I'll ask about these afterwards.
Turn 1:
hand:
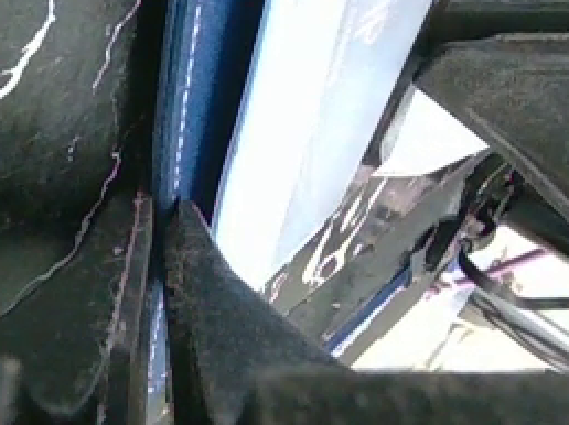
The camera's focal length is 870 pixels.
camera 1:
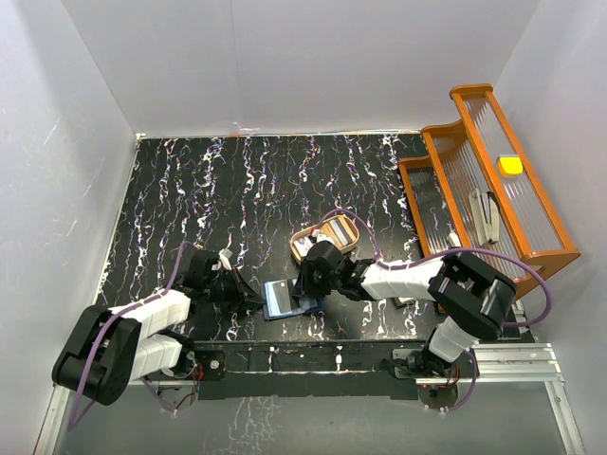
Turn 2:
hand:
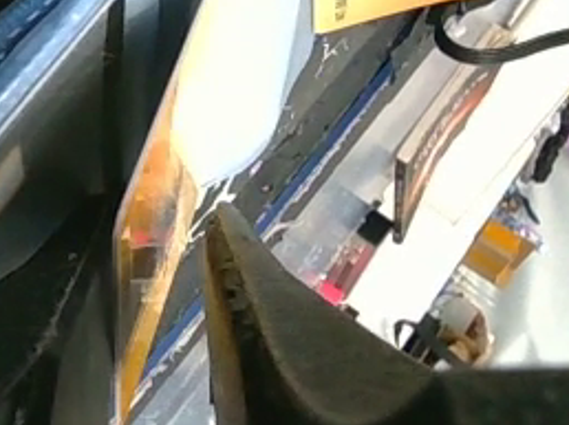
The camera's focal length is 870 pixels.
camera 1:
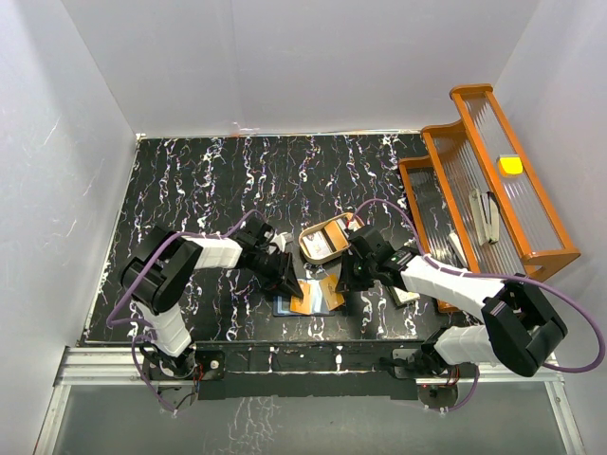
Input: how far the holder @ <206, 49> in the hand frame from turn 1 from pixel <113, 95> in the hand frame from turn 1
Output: About 0.015 m
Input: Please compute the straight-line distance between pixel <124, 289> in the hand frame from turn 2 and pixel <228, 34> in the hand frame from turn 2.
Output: About 0.047 m
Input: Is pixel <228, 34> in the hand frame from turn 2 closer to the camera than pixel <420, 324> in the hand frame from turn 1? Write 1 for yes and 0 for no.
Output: 1
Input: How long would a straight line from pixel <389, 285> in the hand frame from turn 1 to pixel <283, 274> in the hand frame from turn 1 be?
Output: About 0.197 m
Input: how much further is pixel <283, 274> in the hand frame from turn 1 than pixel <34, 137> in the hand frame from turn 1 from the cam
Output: About 0.145 m
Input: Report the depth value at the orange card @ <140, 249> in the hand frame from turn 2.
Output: About 0.140 m
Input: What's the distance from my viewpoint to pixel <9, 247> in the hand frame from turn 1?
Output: About 0.125 m
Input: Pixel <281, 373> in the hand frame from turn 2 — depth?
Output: About 0.076 m
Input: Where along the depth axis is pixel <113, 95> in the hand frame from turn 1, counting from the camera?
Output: About 0.124 m
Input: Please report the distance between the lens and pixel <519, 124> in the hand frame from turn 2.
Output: About 0.892 m
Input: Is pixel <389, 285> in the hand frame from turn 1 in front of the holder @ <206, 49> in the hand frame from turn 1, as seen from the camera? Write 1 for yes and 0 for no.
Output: 0
